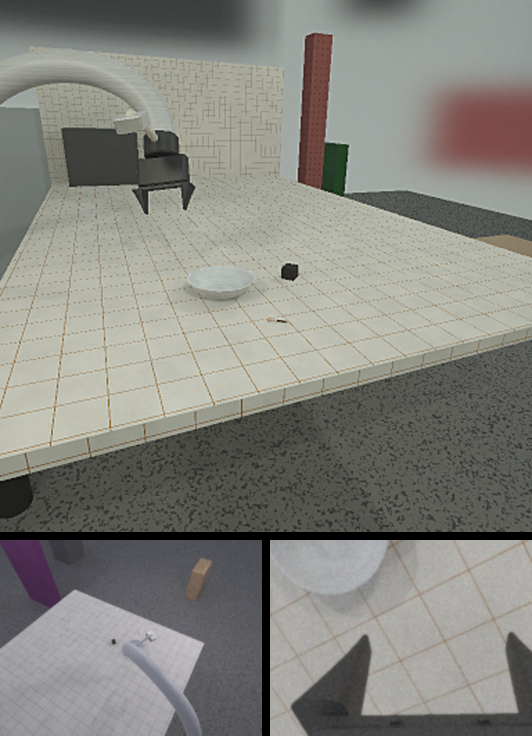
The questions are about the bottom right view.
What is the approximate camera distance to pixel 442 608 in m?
0.288

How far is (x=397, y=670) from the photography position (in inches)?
12.86

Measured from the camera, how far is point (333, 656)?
1.123 feet

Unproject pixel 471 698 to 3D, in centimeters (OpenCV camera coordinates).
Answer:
(7.7, 6.5, 31.5)

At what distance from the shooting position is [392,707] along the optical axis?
346 mm

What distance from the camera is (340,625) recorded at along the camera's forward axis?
326mm

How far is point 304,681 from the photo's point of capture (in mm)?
365

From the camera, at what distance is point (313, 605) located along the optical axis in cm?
32.6

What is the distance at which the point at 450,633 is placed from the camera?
295 millimetres

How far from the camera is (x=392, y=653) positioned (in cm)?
32.1
